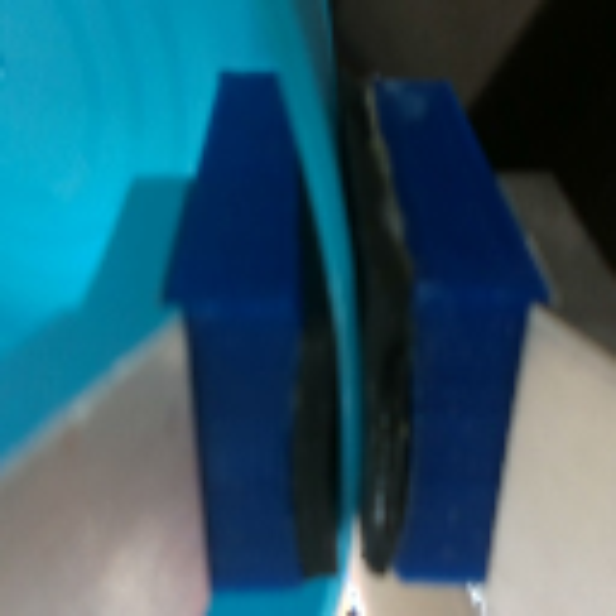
1. What's the camera depth reading for point (589, 146)?
1: 64.5 cm
2: 113.1 cm
1
2. What's the camera depth reading for point (512, 161)?
1: 38.4 cm
2: 109.9 cm
3: 65.0 cm
3
3. Range to point (589, 166)?
1: 43.5 cm
2: 65.0 cm
2
4. Report the depth value at point (584, 64).
1: 62.5 cm
2: 121.7 cm
3: 237.2 cm
1
5. What distance separates point (579, 141) from the camera?
1: 32.0 cm
2: 64.8 cm
2
6. Point (526, 108) — depth?
1: 63.1 cm
2: 29.3 cm
3: 6.3 cm
4: 13.6 cm
1
7. How far does the camera sit from point (464, 98)?
1: 111.1 cm
2: 62.5 cm
3: 351.6 cm
4: 197.6 cm
2
